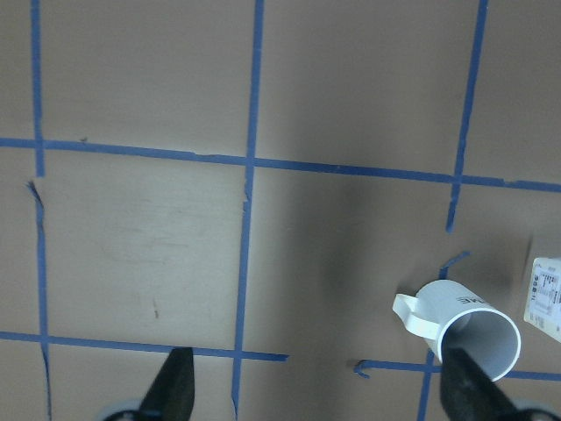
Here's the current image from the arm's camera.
How far must I push the gripper forward so the fingertips line up with the cup near [447, 315], in centimetres? No need to be exact. Answer: about 27 cm
Does the end effector need a leftward or rightward shift to align with the cup near [447, 315]? Answer: right
